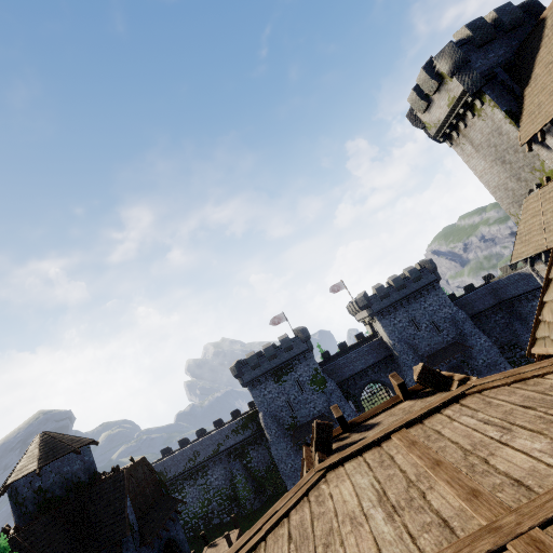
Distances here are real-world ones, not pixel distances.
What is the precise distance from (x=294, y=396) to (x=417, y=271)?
23670 millimetres

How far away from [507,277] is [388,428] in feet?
165

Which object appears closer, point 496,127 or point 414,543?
point 414,543

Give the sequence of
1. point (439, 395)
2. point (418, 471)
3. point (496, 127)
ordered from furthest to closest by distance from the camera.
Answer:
point (496, 127) > point (439, 395) > point (418, 471)

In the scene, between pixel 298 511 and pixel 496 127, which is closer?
pixel 298 511

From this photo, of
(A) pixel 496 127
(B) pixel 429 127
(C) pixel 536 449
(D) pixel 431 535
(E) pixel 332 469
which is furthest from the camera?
(B) pixel 429 127

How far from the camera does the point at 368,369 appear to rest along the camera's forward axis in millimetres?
50797

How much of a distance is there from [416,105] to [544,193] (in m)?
11.9

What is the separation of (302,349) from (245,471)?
1825 centimetres

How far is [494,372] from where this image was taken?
151ft

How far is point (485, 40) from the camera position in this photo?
74.8 feet

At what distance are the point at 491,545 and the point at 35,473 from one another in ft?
96.3

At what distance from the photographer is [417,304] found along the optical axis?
4895 centimetres

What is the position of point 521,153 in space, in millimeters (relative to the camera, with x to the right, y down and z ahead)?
(15746, -8074, 23199)

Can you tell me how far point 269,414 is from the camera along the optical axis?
46976mm

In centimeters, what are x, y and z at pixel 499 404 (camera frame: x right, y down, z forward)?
(273, 155, 465)

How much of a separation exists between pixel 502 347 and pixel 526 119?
36375 millimetres

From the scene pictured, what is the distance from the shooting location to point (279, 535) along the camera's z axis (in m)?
4.27

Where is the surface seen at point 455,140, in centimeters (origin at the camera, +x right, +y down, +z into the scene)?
(1400, -1084, 2778)

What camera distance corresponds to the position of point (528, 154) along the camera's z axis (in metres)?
22.8

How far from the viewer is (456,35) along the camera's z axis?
78.1 ft

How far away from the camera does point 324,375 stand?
48.4 meters

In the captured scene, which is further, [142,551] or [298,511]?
[142,551]
